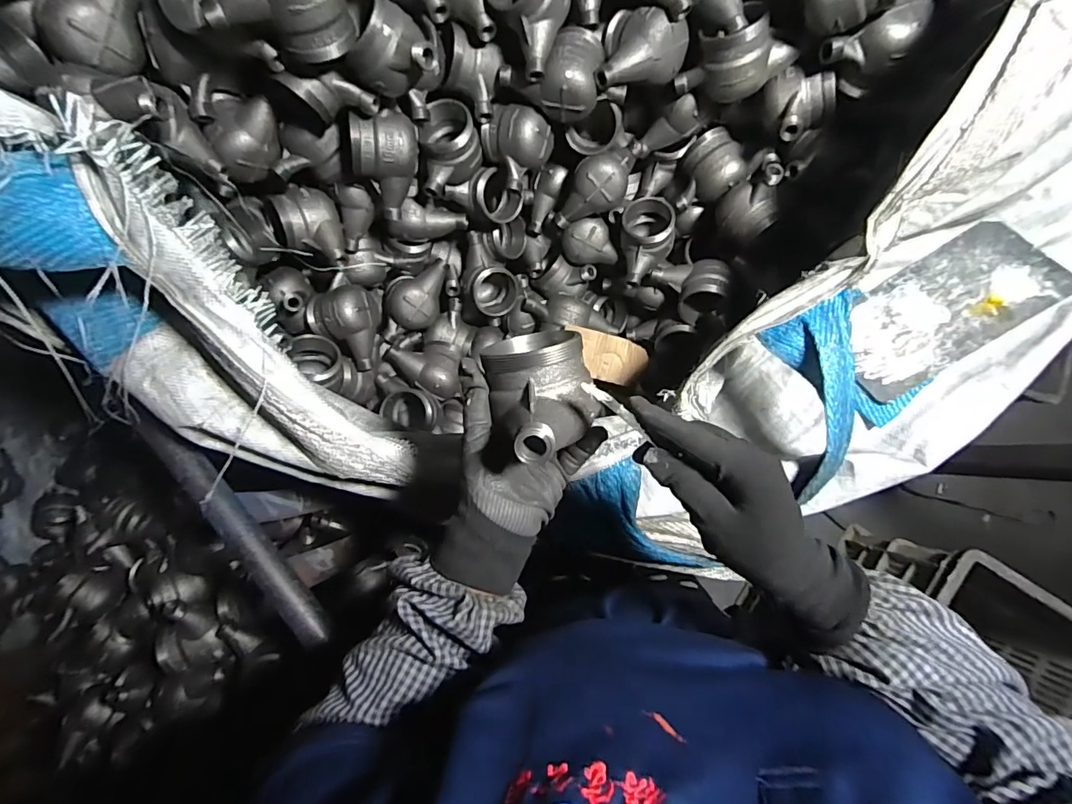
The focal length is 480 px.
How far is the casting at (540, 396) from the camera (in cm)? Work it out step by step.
Endpoints: (519, 335), (552, 456)
Actual span ≈ 8.9 cm
Span in pixels = √((552 − 519)² + (456 − 335)²) = 125 px
Distance from the camera = focal length × actual span / span in pixels = 480 × 8.9 / 125 = 34.2 cm
